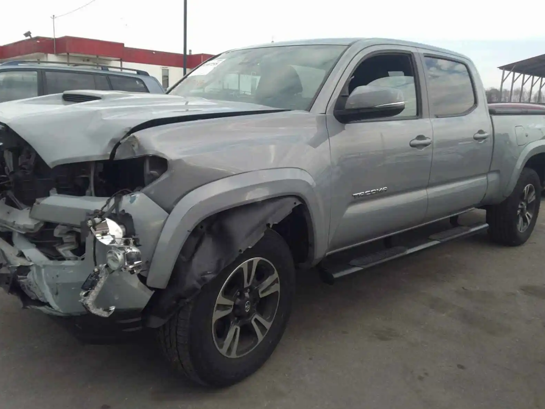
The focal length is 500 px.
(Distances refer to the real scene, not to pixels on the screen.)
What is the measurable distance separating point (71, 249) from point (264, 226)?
3.08 ft

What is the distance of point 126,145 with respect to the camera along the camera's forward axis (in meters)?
2.21

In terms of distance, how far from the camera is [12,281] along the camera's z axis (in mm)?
2343

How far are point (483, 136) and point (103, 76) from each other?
5.23m

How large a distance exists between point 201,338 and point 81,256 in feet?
2.24

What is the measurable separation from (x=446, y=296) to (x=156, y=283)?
2727 mm

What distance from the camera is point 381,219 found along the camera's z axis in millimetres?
3503

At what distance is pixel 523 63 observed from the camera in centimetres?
1860

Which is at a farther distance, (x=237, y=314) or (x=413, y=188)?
(x=413, y=188)

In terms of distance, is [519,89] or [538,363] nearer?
[538,363]

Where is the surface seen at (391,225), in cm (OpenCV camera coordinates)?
(86, 15, 365)

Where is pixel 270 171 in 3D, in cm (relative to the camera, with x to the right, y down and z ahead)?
(-1, -17, 262)

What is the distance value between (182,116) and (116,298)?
0.95 meters

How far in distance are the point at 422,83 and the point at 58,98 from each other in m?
2.70

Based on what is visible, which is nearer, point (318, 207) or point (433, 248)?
point (318, 207)

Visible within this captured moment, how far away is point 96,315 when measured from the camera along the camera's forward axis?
2167 mm

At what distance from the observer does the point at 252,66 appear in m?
3.73

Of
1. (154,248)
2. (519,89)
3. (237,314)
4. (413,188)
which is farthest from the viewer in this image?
(519,89)

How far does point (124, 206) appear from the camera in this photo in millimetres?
2134

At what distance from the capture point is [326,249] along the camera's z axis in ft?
10.3

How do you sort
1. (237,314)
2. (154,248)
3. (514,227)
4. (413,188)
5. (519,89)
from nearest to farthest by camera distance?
(154,248) → (237,314) → (413,188) → (514,227) → (519,89)

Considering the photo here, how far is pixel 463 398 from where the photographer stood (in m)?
2.69

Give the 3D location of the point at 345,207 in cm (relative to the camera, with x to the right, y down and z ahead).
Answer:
(46, 2, 319)
